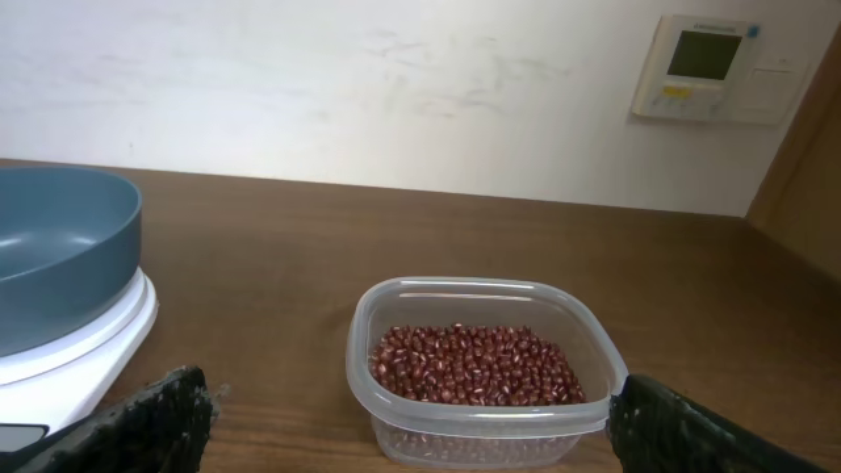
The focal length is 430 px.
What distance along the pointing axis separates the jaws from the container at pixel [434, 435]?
94 mm
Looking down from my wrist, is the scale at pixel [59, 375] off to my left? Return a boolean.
True
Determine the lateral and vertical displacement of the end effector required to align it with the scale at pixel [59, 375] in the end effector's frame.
Left: 222 mm / down: 116 mm
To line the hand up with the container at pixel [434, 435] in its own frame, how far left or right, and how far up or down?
Right: 9 mm / down: 124 mm
